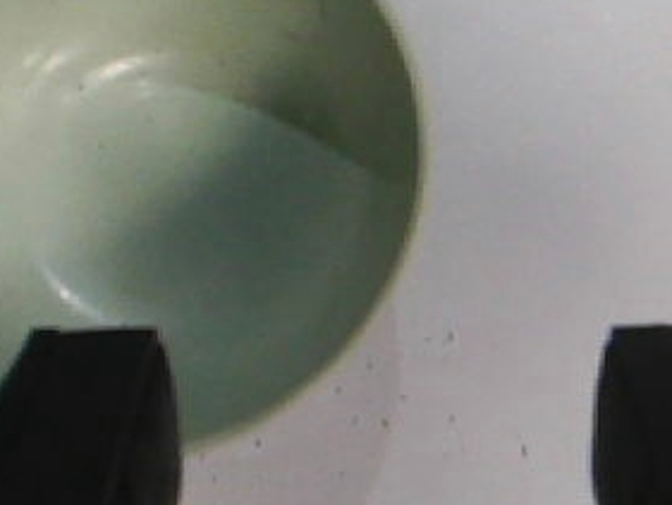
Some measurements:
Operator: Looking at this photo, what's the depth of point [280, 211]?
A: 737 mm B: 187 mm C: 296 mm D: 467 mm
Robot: C
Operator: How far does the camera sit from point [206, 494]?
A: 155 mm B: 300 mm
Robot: B
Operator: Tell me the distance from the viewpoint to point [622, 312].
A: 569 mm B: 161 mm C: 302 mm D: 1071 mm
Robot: C
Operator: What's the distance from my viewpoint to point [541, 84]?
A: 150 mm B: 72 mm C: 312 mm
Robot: C
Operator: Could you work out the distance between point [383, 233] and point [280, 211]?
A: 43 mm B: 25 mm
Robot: A
